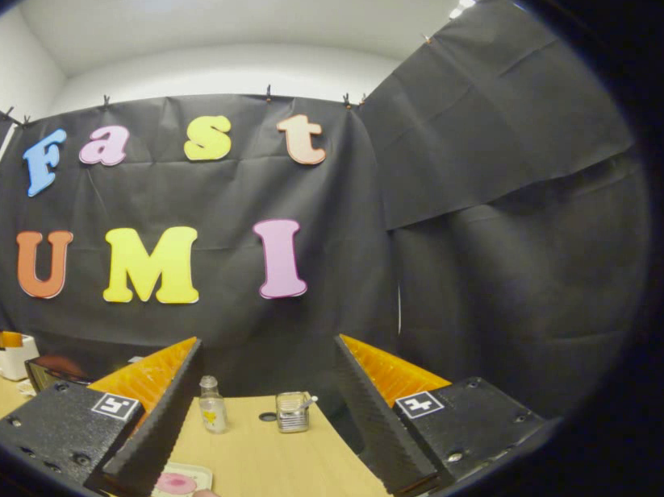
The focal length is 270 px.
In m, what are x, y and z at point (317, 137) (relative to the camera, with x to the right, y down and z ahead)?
(-0.042, -0.582, 1.113)

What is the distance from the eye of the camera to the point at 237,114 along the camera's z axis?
0.993 metres

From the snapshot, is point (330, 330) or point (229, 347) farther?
point (330, 330)

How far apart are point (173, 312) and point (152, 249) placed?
10.65 inches

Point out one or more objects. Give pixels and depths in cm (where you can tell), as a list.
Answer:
- little metal holder (293, 412): 53.8 cm
- wooden table (286, 468)
- small clear bottle (210, 404)
- white toaster (13, 357)

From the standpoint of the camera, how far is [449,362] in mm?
732

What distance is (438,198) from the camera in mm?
850

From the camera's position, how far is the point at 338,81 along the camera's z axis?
1445 mm

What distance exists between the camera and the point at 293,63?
140.5cm

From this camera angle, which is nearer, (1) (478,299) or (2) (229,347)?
(1) (478,299)

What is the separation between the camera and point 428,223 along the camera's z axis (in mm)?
897

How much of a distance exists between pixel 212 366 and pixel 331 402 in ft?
1.656

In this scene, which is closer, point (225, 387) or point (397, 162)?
point (225, 387)

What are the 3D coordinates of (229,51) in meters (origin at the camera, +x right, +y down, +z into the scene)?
(-0.626, -1.687, 1.300)

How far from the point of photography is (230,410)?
587 mm

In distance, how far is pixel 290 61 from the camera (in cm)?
140.5

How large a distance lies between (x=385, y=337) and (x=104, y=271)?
1124 millimetres

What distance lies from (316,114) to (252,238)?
0.790m
